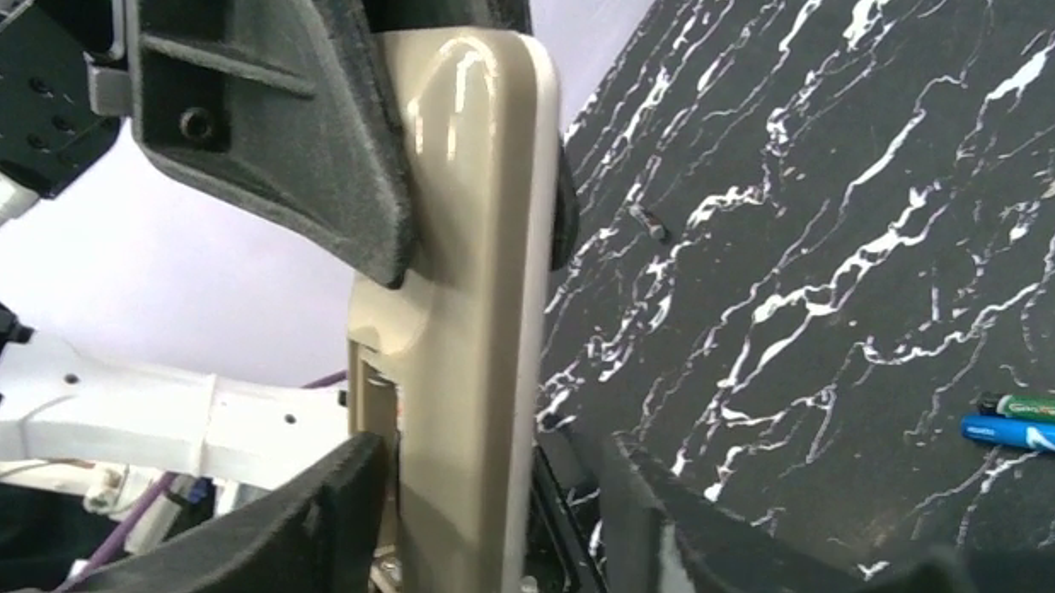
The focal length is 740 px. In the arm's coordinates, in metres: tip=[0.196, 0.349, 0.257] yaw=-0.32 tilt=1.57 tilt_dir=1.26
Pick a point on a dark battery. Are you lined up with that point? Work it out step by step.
Dark battery: pixel (1047, 406)
Going straight down, the gripper lands at: (487, 445)
Error right in the picture ≈ 0.048 m
Error up in the picture ≈ 0.080 m
Picture right, in the arm's axes = (cos(yaw), sin(yaw)) = (cos(-0.32), sin(-0.32)) = (0.949, -0.315)
Picture up, in the arm's axes = (-sin(yaw), cos(yaw)) = (0.315, 0.949)
Move = error right × picture right + error up × picture up = 0.048 × (0.949, -0.315) + 0.080 × (0.315, 0.949) = (0.071, 0.061) m
Goal = tip + move = (0.196, 0.349) + (0.071, 0.061) = (0.267, 0.410) m
Distance to move = √(0.071² + 0.061²) = 0.094 m
Lined up (within 0.02 m)? 0.094 ≥ 0.02, so no
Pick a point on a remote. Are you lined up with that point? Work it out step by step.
Remote: pixel (467, 283)
Going straight down, the gripper lands at: (487, 445)
Error right in the picture ≈ 0.034 m, after correcting for the viewing angle (in raw pixels, the point is left of the landing spot)
Error up in the picture ≈ 0.001 m
Picture right, in the arm's axes = (cos(yaw), sin(yaw)) = (cos(-0.32), sin(-0.32)) = (0.949, -0.315)
Picture up, in the arm's axes = (-sin(yaw), cos(yaw)) = (0.315, 0.949)
Move = error right × picture right + error up × picture up = 0.034 × (0.949, -0.315) + 0.001 × (0.315, 0.949) = (0.033, -0.010) m
Goal = tip + move = (0.196, 0.349) + (0.033, -0.010) = (0.229, 0.339) m
Distance to move = √(0.033² + (-0.010)²) = 0.034 m
Lined up (within 0.02 m)? 0.034 ≥ 0.02, so no
